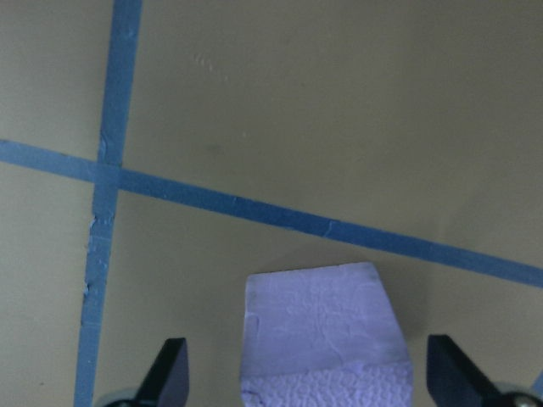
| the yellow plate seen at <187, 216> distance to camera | Not in this picture |
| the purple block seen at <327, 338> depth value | 13.7 cm |
